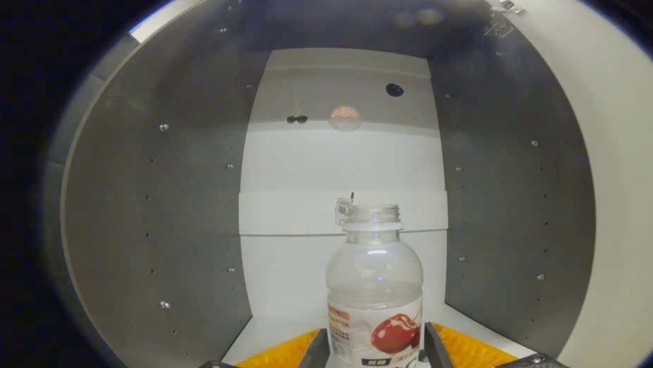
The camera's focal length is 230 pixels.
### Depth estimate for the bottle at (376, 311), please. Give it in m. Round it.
The bottle at (376, 311) sits about 0.10 m away.

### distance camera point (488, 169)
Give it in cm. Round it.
It's roughly 25 cm from the lens.

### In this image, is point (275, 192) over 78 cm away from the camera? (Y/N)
N

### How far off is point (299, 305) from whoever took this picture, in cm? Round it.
Its depth is about 33 cm.

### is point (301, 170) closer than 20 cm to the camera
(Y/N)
N

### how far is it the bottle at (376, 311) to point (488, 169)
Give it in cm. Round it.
My estimate is 27 cm.

